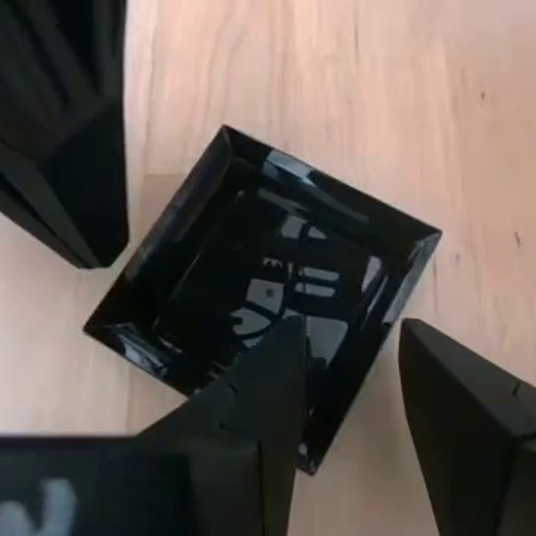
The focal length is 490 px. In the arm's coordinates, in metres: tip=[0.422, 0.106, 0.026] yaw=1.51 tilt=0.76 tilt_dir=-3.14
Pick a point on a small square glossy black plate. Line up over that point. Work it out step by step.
Small square glossy black plate: at (265, 292)
Where the gripper would land: (351, 364)
Offset right in the image ~ -0.022 m
Offset up in the image ~ 0.019 m
Image right, in the arm's axes = (cos(yaw), sin(yaw)) = (cos(1.51), sin(1.51)) = (0.061, 0.998)
Image up, in the arm's axes = (-sin(yaw), cos(yaw)) = (-0.998, 0.061)
Move = offset right * image right + offset up * image up = -0.022 * (0.061, 0.998) + 0.019 * (-0.998, 0.061) = (-0.020, -0.021) m
Goal = tip + move = (0.422, 0.106) + (-0.020, -0.021) = (0.402, 0.085) m
Distance to move = sqrt((-0.020)**2 + (-0.021)**2) = 0.029 m
Lined up before moving (within 0.02 m)? 0.029 >= 0.02, so no
